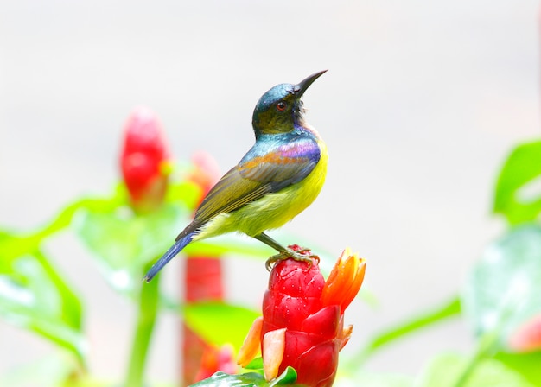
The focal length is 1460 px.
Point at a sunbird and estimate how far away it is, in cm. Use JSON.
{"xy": [264, 177], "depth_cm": 58.7}
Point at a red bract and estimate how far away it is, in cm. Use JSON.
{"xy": [144, 160], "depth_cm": 92.2}
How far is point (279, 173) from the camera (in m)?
0.586
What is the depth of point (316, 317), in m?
0.568
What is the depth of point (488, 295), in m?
0.857
